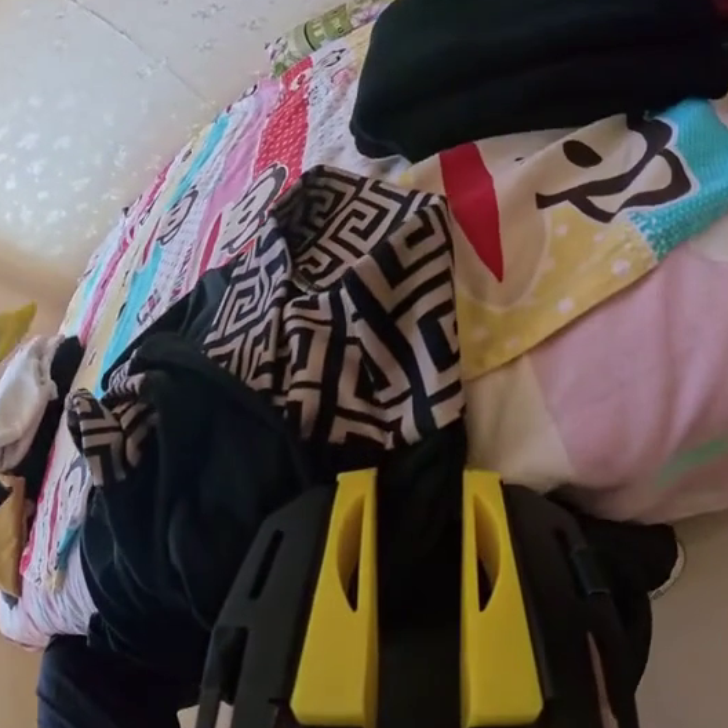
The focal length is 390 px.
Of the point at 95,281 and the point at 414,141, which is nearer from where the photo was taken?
the point at 414,141

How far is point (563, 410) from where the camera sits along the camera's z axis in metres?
0.176

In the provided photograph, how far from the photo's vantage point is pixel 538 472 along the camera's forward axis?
18.0cm

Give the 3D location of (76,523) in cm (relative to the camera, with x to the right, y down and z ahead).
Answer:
(-39.6, 17.8, 41.6)

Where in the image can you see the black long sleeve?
(206,490)

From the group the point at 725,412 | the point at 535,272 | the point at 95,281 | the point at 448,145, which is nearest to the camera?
the point at 725,412

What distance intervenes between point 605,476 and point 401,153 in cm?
30.6

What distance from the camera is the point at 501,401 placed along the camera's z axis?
192 mm

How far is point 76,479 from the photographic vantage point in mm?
516

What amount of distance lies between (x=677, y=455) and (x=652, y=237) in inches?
4.52

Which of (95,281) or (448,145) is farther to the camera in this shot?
(95,281)

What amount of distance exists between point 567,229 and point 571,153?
0.082 m

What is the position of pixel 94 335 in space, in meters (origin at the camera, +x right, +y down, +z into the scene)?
(-0.713, -0.122, 0.926)

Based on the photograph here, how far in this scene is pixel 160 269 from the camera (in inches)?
30.41

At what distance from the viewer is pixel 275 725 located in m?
0.044

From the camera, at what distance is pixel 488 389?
19.7cm

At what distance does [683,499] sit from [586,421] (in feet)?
0.301

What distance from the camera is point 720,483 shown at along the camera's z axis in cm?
16.0
